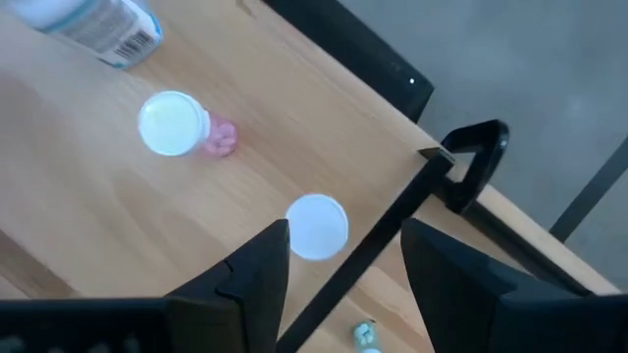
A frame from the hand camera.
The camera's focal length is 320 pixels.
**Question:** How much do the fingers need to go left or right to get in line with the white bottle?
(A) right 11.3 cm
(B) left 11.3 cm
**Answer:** B

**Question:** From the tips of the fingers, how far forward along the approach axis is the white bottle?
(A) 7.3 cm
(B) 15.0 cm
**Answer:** A

